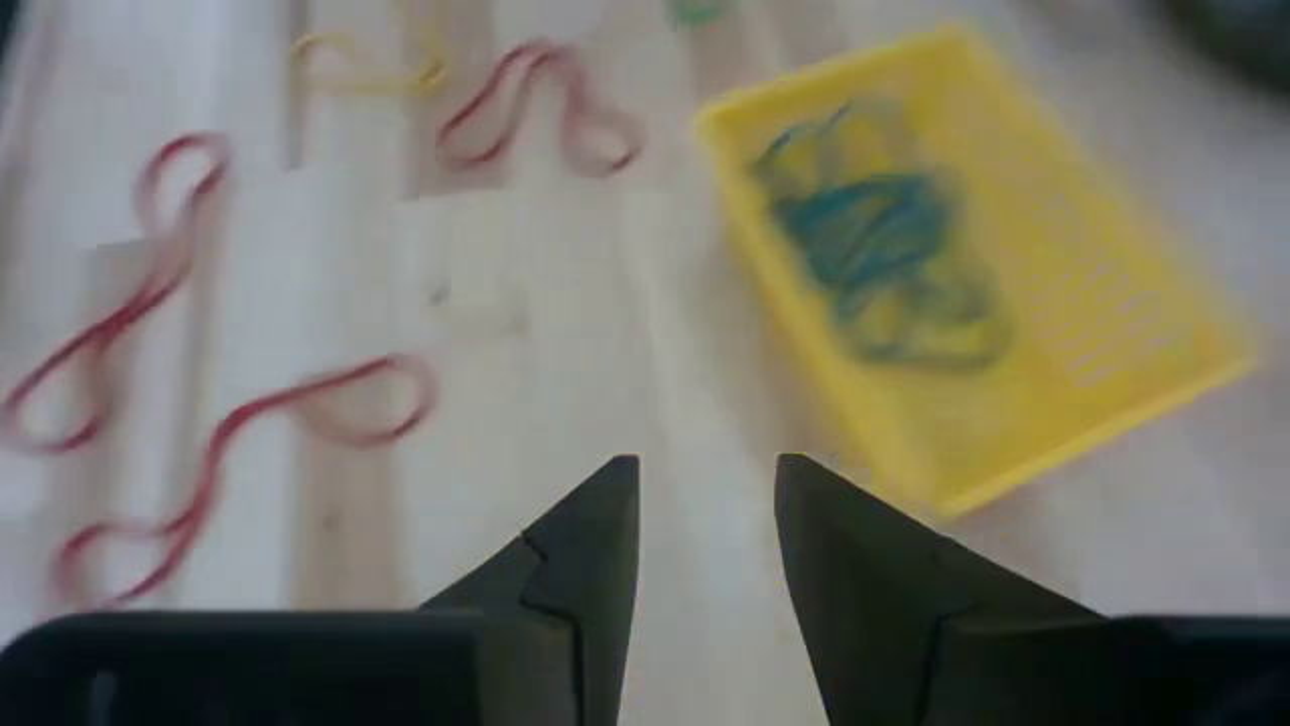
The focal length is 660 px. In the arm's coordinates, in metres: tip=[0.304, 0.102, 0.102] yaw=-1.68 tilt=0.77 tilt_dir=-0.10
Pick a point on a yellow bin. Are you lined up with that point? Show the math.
Yellow bin: pixel (1131, 341)
Where the gripper would land, going straight down: (683, 568)
Offset right in the picture ≈ 0.148 m
Offset up in the picture ≈ 0.067 m
Picture right, in the arm's axes = (cos(yaw), sin(yaw)) = (cos(-1.68), sin(-1.68)) = (-0.109, -0.994)
Picture up, in the arm's axes = (-sin(yaw), cos(yaw)) = (0.994, -0.109)
Move = offset right · picture right + offset up · picture up = 0.148 · (-0.109, -0.994) + 0.067 · (0.994, -0.109) = (0.050, -0.154) m
New position = tip + move = (0.304, 0.102) + (0.050, -0.154) = (0.354, -0.052) m
Distance to move = √(0.050² + (-0.154)²) = 0.162 m
Lined up (within 0.02 m)? 0.162 ≥ 0.02, so no
